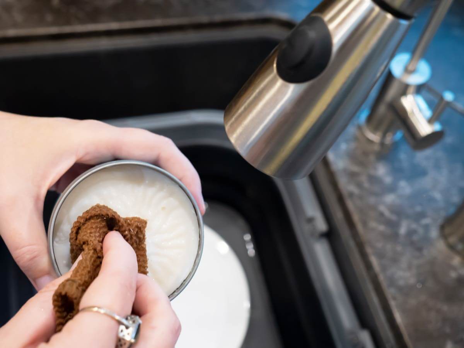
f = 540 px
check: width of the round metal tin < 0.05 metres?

no

